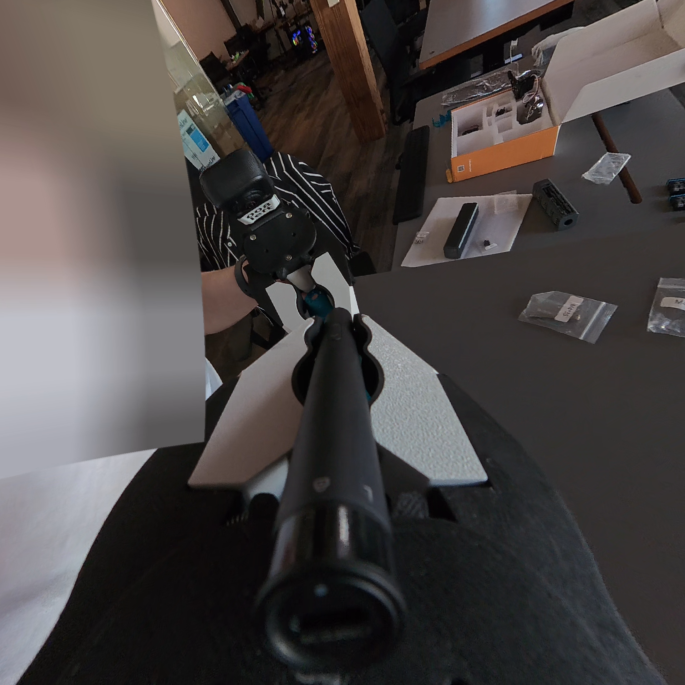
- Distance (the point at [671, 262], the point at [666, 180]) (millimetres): 716
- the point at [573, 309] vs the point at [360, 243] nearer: point at [573, 309]
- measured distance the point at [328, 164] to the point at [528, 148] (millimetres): 2769
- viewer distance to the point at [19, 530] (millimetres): 178
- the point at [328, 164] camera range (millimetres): 3159
